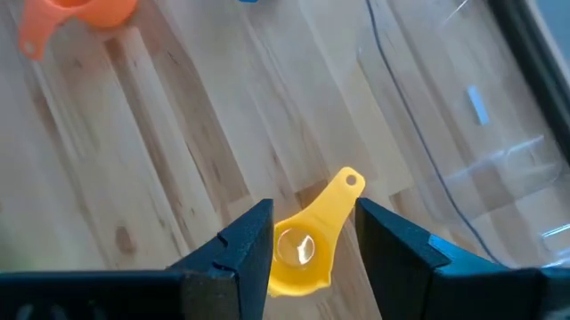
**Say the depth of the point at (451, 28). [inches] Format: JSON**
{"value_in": 12.2}

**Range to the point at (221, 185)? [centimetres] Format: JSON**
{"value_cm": 31.8}

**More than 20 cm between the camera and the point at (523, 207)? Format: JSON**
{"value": true}

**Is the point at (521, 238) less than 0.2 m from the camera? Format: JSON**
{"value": false}

